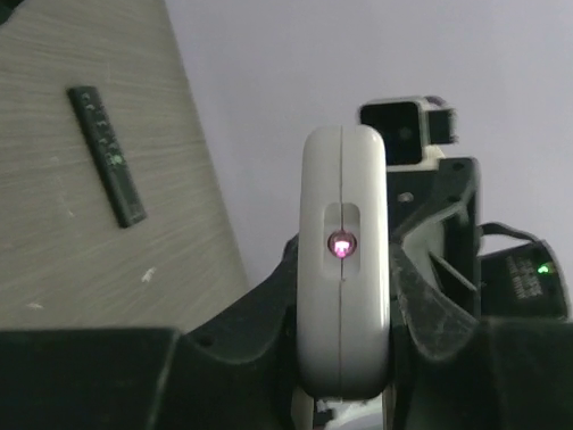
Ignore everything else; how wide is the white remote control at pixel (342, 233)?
Something like 1.6 centimeters.

